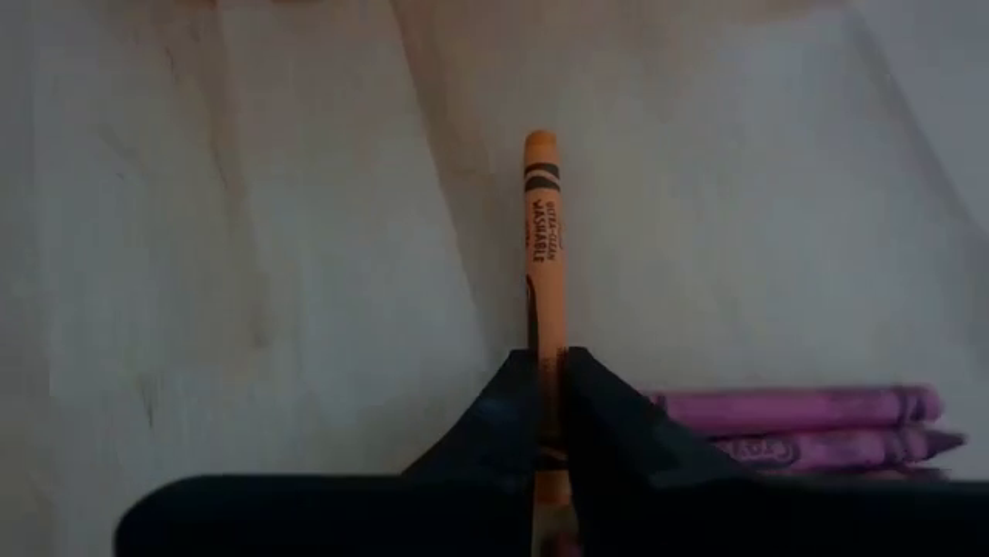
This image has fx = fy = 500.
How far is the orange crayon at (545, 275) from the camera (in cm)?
10.8
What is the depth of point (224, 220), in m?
0.118
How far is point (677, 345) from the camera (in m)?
0.119
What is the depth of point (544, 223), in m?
0.111
